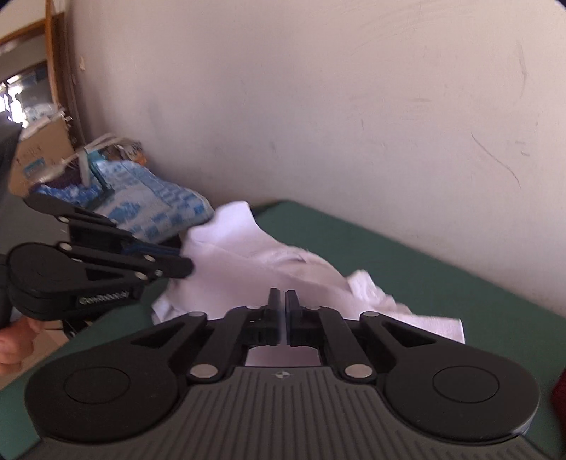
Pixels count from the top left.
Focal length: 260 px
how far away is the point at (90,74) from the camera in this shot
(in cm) About 84 cm
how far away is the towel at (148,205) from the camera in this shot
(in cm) About 44 cm
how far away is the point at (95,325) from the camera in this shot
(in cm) About 22 cm
